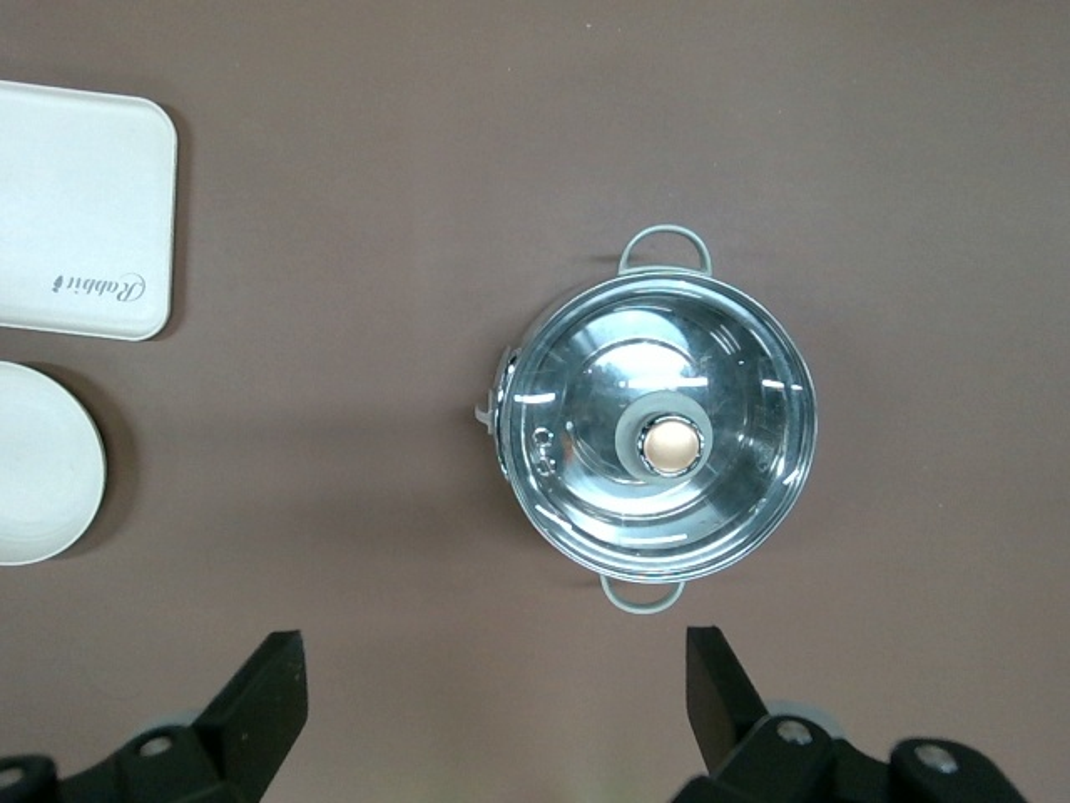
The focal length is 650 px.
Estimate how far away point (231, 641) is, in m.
0.652
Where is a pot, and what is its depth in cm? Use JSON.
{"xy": [647, 417], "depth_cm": 45.7}
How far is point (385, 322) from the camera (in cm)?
61.3
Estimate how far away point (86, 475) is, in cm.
61.8
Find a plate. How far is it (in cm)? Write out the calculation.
Position in the image: (50, 439)
Opposite edges: (52, 380), (52, 556)
Span in the image = 556 - 380 = 176 px
Physical span ≈ 17.0 cm
Depth = focal length × physical span / span in the image = 650 × 17.0 / 176 = 62.8 cm
